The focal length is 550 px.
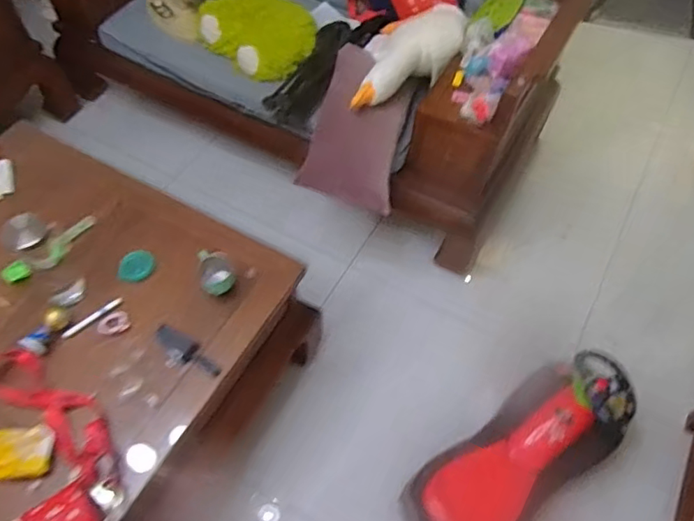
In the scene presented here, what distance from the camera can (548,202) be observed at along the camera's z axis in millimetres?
2044

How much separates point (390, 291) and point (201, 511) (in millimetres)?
920

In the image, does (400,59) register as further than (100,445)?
Yes

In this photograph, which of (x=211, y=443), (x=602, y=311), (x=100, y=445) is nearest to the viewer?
(x=100, y=445)

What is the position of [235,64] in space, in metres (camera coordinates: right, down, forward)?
(-0.361, -0.630, 1.788)

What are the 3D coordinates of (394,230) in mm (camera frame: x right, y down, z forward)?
(171, -109, 2039)

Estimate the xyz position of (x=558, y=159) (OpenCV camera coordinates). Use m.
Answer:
(0.827, -0.393, 2.222)

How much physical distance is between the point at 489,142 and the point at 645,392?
0.936m

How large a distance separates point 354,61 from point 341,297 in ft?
2.529

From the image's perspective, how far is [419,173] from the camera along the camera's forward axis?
1.681 metres

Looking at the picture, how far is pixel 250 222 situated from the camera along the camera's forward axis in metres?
2.168

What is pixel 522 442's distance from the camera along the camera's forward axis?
1435 mm

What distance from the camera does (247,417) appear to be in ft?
4.740

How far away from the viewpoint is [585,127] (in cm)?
236.2

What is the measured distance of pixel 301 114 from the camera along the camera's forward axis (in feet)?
5.769

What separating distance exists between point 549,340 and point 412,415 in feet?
1.730

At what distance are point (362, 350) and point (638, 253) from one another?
1019 millimetres

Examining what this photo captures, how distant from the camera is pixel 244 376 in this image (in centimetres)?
139.2

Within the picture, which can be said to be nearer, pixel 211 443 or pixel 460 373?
pixel 211 443

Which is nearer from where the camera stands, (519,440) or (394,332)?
(519,440)

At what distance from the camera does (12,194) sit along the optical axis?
1373 mm

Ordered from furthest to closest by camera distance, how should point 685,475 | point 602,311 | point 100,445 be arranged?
point 602,311
point 685,475
point 100,445

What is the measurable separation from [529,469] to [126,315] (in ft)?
3.502
